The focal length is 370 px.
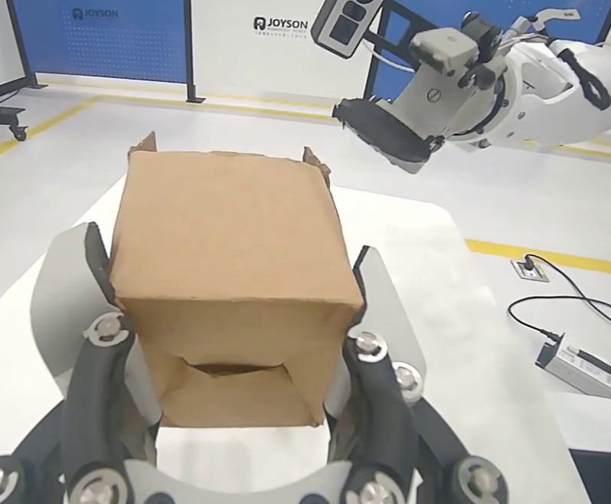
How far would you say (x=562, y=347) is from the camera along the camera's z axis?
49.51 inches

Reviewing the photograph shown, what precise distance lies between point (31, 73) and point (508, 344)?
4008 millimetres

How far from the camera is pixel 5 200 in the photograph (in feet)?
5.00

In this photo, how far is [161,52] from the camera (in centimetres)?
279.3

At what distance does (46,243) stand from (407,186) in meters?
1.87

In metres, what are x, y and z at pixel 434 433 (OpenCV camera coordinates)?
(0.028, 0.040, 0.084)

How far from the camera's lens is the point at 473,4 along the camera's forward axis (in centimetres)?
259.8

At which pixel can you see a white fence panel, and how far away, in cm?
[272,65], 284.1 cm

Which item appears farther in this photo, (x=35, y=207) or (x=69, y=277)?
(x=35, y=207)

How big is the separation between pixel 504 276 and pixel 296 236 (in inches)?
68.72

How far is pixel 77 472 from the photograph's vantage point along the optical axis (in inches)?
2.20

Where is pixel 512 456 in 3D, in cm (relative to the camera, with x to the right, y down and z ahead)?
(18.3, 18.0, 34.4)

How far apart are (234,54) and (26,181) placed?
73.12 inches

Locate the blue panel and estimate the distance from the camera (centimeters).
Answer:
[93, 40], 273.6 centimeters

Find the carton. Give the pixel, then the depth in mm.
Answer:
(233, 240), 103 mm

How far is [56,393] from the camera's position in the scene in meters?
0.29

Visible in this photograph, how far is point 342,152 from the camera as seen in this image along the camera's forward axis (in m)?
2.49

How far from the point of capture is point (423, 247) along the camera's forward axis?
60.0 centimetres

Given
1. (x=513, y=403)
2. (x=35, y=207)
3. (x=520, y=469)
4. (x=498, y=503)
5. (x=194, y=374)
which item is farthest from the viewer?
(x=35, y=207)

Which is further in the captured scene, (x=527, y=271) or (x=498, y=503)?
(x=527, y=271)
